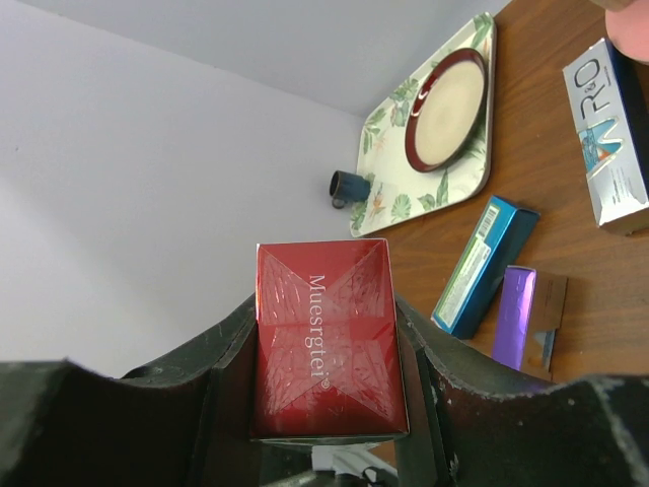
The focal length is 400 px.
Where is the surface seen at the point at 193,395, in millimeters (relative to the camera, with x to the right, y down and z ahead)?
(-23, 24, 65)

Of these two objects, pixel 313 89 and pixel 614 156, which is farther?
pixel 313 89

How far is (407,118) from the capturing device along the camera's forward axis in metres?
0.80

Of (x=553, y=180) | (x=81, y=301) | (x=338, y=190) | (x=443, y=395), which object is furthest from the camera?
(x=338, y=190)

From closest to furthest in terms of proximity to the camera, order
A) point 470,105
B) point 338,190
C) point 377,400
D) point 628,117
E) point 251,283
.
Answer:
point 377,400 < point 628,117 < point 470,105 < point 251,283 < point 338,190

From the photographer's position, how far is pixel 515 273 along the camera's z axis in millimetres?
423

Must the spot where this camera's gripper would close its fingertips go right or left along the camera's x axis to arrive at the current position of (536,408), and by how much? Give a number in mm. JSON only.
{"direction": "right", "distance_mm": 24}

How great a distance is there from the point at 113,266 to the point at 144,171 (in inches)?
7.70

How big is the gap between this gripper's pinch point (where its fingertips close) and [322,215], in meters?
0.79

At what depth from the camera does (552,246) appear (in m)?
0.44

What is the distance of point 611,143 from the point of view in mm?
356

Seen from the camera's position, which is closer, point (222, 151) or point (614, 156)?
point (614, 156)

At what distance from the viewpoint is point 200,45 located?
81.8cm

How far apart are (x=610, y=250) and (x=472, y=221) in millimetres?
211

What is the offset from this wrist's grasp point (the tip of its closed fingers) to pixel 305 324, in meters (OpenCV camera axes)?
(-0.006, 0.003, -0.035)

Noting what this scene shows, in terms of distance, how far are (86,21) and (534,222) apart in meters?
0.90

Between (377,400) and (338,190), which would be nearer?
(377,400)

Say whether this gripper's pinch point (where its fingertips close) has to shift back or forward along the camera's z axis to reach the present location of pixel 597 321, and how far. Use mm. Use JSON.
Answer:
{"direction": "forward", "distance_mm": 230}

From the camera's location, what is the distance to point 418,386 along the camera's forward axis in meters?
0.09

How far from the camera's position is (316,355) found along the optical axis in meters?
0.11

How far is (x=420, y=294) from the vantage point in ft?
2.19

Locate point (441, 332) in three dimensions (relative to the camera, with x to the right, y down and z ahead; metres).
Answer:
(0.028, 0.021, 0.101)

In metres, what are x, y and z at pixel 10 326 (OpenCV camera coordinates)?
(-0.541, 0.129, 0.662)

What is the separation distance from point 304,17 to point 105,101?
424 millimetres

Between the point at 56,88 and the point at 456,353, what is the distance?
92.5 centimetres

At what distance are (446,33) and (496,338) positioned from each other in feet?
1.83

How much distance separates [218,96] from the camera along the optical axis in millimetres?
875
